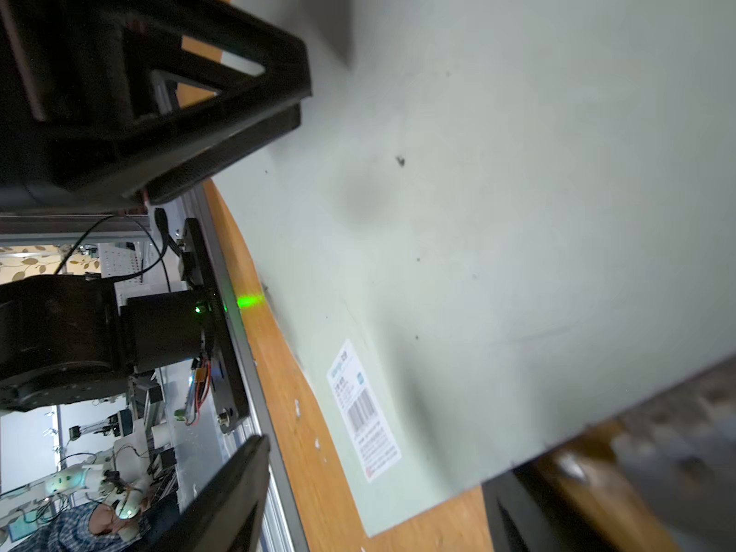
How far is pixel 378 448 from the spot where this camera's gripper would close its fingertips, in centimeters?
4.1

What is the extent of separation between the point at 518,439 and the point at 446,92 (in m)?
0.09

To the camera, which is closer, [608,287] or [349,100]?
[608,287]

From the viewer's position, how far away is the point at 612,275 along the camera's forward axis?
6.3 centimetres

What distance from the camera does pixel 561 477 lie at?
0.260 feet

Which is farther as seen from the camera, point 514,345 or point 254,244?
point 254,244

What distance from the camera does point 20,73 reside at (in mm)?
67

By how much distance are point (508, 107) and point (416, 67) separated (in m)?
0.03

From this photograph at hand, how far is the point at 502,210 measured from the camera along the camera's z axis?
0.249 ft

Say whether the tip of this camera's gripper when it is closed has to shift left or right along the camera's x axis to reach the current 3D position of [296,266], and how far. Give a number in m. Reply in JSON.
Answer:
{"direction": "left", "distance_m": 0.037}

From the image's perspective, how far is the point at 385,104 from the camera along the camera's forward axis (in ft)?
0.32

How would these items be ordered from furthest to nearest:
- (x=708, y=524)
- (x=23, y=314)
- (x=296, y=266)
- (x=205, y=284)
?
(x=205, y=284), (x=23, y=314), (x=296, y=266), (x=708, y=524)

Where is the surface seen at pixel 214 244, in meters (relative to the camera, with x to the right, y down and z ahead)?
(-0.150, -0.029, 0.300)

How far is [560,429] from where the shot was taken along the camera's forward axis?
7.7 centimetres

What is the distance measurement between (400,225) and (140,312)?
0.855ft

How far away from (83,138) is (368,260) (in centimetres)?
8.7

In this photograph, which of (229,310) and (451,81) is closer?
(451,81)

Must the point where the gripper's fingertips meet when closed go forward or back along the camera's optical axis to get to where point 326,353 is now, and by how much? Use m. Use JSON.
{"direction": "forward", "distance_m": 0.056}

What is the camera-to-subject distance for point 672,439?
62 mm

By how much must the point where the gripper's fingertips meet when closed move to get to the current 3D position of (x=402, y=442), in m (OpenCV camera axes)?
(0.014, 0.010, 0.025)

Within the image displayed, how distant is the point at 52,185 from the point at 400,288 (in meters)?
0.10

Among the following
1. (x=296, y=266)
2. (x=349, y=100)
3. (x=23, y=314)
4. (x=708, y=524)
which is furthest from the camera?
(x=23, y=314)

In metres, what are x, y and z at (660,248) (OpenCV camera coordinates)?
(0.053, -0.005, 0.057)

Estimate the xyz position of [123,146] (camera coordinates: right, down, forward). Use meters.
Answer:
(-0.068, -0.034, 0.085)

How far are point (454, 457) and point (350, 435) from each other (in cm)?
5.9

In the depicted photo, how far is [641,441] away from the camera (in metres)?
0.07

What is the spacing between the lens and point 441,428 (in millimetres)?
105
